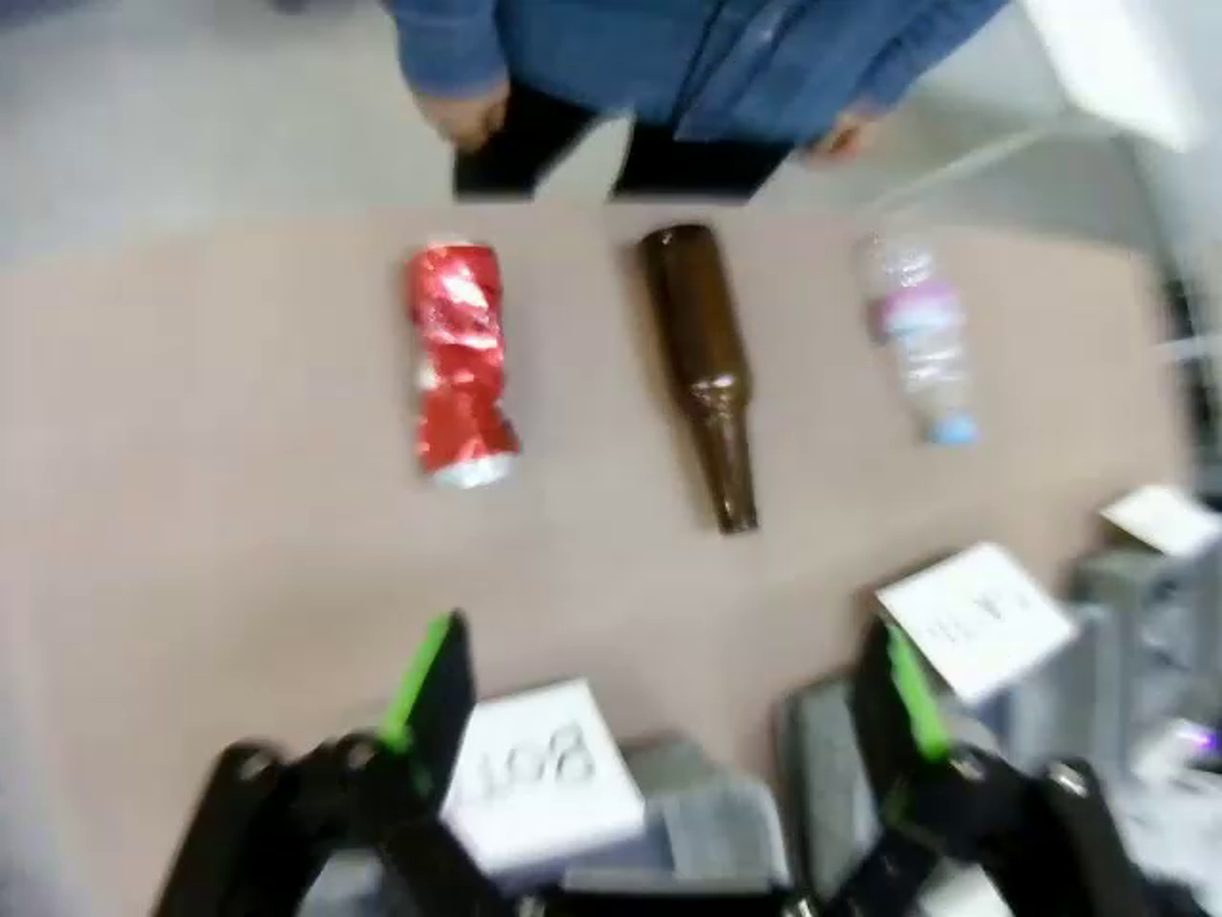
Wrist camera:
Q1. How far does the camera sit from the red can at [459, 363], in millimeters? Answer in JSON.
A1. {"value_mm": 358}

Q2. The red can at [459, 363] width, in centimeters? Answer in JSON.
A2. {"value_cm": 4.6}

